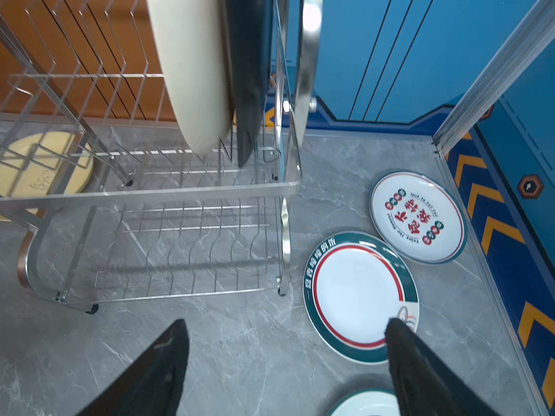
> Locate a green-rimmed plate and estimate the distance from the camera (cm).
(354,293), 43.6 cm
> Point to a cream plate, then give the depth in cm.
(192,67), 12.5 cm
